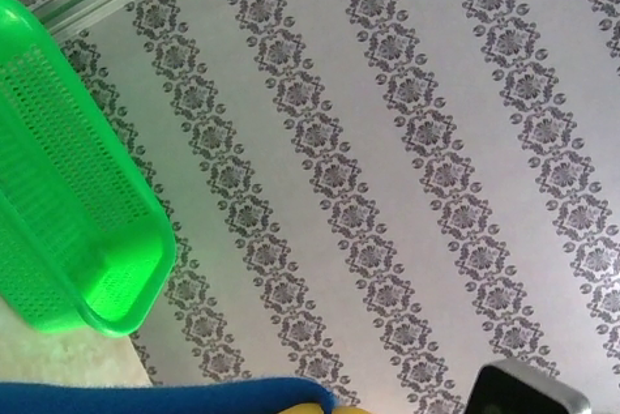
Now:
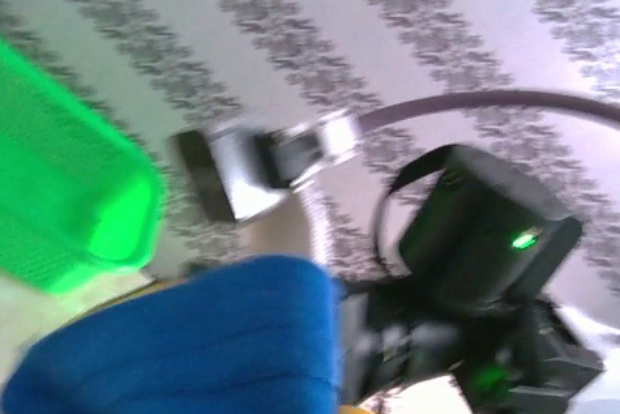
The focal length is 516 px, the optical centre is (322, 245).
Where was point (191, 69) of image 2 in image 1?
[238, 165]
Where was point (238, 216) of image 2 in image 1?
moved
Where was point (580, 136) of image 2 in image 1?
[565, 343]
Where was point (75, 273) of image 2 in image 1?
[65, 318]
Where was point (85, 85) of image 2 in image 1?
[140, 144]
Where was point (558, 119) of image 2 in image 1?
[549, 321]
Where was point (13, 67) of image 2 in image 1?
[86, 113]
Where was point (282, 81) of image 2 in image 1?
[316, 203]
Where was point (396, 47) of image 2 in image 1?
[425, 210]
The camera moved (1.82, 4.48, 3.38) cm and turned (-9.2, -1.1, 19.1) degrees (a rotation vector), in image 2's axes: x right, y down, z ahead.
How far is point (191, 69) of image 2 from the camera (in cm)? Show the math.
Same point in image 1: (238, 165)
Lens distortion: small
Without the rotation = (238, 165) rotated by (9.2, 1.1, -19.1) degrees = (209, 111)
Disparity in y = 111 - 69 = 42 px
Pixels from centre = 111 - 245 = -134 px
Depth = (focal length * move down - pixels from centre * move ahead) / disparity = (516 * 4.48 - (-134) * 3.38) / 42 = (2311.68 - (-452.92)) / 42 = 2764.6 / 42 = 65.8 cm
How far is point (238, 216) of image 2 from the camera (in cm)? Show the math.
Same point in image 1: it moved, so can't triangulate
Depth by eye ~ 20.0 cm
